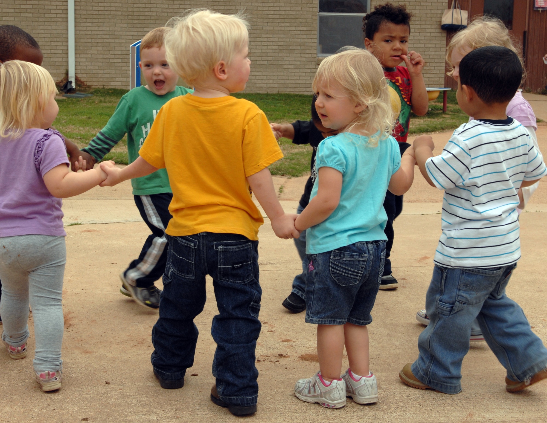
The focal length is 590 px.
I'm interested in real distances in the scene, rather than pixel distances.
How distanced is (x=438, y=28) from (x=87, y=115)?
891 centimetres

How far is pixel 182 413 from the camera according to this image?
242cm

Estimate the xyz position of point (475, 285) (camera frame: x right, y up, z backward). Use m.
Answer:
(0.86, -0.31, -2.51)

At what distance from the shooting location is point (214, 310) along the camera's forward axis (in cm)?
358

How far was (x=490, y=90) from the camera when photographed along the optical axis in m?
2.46

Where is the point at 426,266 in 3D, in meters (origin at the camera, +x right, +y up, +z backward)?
(1.13, -0.41, -4.37)

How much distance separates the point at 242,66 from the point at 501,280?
144cm

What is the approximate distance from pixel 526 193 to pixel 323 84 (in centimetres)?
128

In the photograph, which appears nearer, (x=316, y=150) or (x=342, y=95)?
(x=342, y=95)

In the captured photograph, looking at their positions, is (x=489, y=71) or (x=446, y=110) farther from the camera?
(x=446, y=110)

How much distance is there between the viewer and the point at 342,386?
250cm

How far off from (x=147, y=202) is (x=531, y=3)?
49.1ft

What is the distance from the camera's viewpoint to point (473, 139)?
2.43 m

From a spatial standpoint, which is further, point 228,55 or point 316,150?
point 316,150

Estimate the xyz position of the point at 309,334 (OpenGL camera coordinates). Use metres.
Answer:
(0.20, -0.67, -3.24)

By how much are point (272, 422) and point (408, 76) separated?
8.05ft

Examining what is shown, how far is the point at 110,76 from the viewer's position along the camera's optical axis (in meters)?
14.8

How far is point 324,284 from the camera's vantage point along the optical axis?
7.93 feet

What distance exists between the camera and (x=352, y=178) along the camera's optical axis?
239 cm

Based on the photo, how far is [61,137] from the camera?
2.68m

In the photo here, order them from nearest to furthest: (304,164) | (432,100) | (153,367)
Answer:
(153,367) → (304,164) → (432,100)

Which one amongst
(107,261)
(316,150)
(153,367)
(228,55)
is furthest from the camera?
(107,261)

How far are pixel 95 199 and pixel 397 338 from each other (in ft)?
13.6
